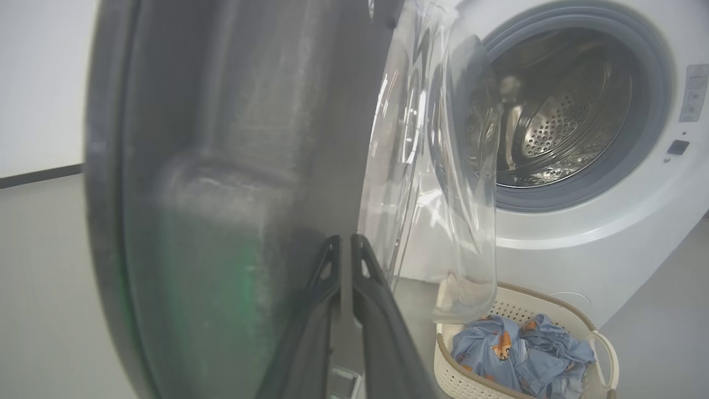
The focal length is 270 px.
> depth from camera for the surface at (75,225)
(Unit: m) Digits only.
0.852
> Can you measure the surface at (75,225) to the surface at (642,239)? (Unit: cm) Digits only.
145.1
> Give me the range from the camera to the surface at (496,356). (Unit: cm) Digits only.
46.7
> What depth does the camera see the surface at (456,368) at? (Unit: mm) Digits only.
419
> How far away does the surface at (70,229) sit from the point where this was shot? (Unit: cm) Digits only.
83.5
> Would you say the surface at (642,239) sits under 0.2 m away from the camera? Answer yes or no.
No
